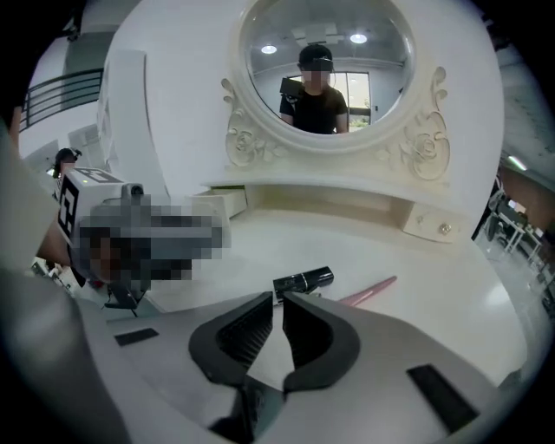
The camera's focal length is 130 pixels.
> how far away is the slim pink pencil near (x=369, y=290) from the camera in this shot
130 mm.
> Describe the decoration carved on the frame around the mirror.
The frame has raised floral carvings with curling, leafy scrolls.
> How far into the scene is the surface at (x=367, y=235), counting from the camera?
231 mm.
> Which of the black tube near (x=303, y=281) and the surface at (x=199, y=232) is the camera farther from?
The black tube near (x=303, y=281).
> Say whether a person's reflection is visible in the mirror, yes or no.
Yes, a person is reflected.
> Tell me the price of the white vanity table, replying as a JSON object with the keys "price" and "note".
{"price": null, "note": "The price of the vanity table can't be told from the photo."}
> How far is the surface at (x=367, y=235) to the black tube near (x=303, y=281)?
175 mm.
